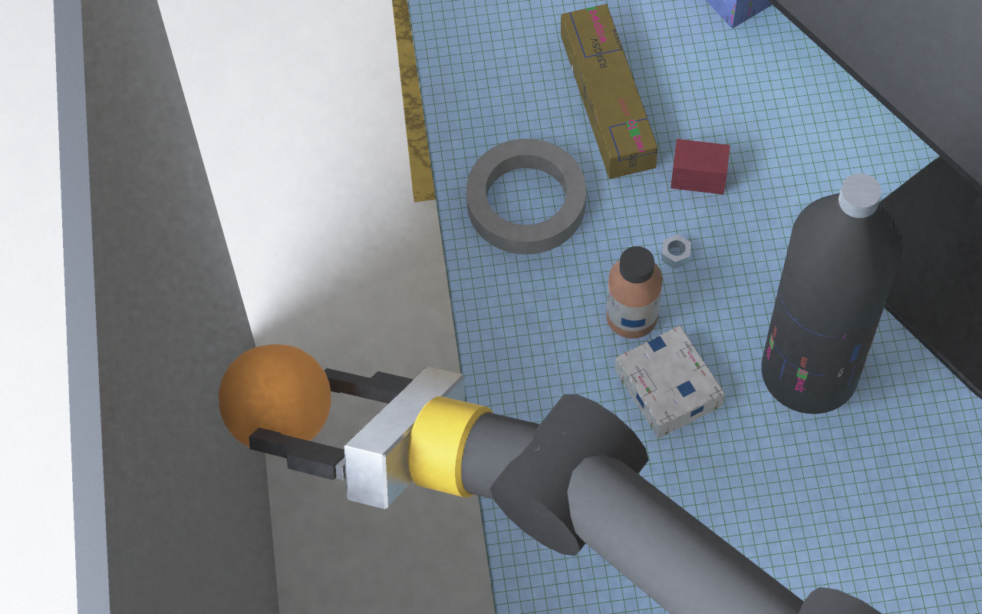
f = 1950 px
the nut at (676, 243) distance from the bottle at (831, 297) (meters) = 0.29
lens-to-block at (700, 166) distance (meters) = 1.81
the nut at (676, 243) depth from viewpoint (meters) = 1.81
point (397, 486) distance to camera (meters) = 1.38
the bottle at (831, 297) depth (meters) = 1.54
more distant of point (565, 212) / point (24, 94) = point (24, 94)
